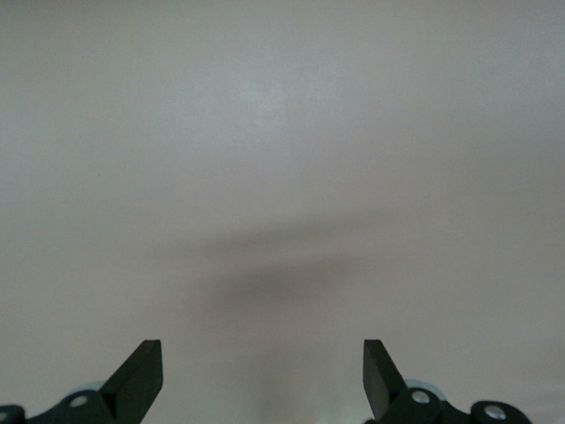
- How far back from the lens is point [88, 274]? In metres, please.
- About 0.58 m.
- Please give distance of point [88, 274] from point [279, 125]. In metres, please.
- The distance is about 0.41 m.
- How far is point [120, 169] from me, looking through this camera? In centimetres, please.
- Point [120, 169] sits about 55 cm away.
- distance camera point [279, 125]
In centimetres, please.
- That's 55 cm.
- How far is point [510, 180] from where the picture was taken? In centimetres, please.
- Around 58 cm.
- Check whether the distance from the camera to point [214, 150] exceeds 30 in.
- nope
